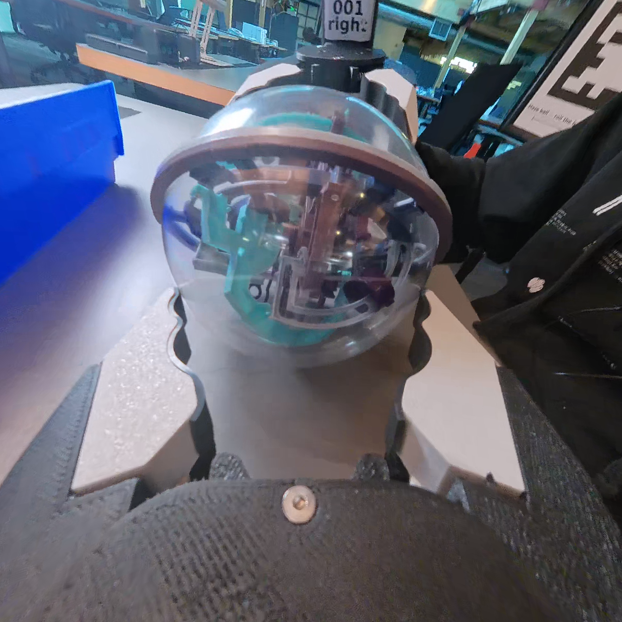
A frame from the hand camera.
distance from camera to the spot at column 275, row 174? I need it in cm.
9.2
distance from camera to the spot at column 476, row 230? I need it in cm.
39.4
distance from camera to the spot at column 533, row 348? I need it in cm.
24.6
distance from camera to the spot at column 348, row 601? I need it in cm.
4.0
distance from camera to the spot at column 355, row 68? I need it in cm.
21.6
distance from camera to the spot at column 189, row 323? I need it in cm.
21.2
